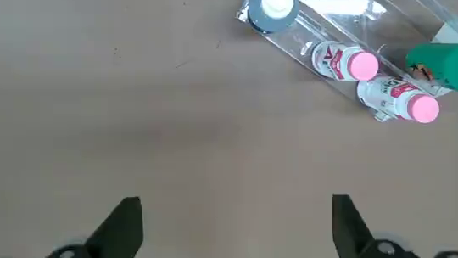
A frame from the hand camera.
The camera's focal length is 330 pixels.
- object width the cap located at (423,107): 0.043 meters
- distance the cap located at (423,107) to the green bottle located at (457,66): 0.070 meters
